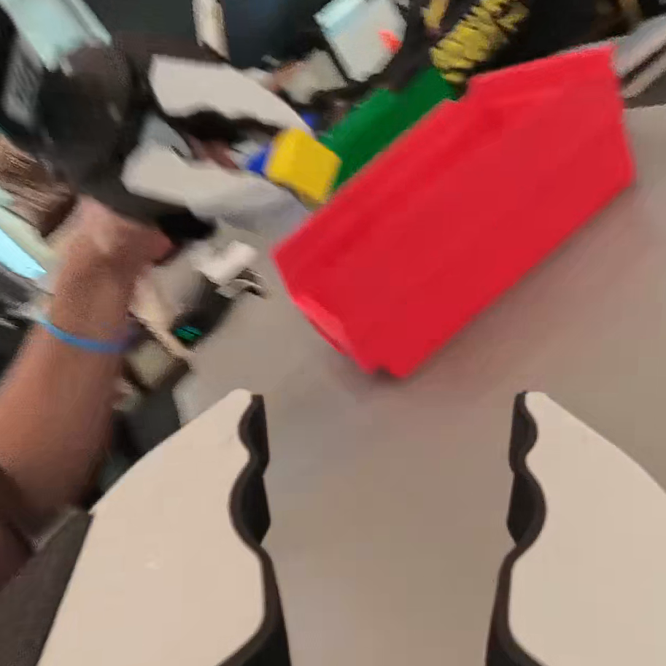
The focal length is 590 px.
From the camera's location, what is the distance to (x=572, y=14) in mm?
1312

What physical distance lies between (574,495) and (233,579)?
5.4cm

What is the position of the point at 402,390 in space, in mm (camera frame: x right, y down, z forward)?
(59, 51, 470)

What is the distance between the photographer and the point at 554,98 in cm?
44.9

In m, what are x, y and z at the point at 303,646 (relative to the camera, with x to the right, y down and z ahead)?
(-0.017, 0.184, 0.318)

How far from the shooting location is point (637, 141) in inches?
21.99

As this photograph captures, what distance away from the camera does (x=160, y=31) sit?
148.20 inches

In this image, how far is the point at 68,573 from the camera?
7.9 cm

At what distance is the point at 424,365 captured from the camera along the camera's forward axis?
0.483 meters

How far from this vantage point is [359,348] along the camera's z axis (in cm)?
45.6

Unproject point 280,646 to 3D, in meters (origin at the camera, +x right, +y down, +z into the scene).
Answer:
(-0.006, 0.039, 0.068)

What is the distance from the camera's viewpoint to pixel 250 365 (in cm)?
75.1

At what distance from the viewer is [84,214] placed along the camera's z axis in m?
0.423
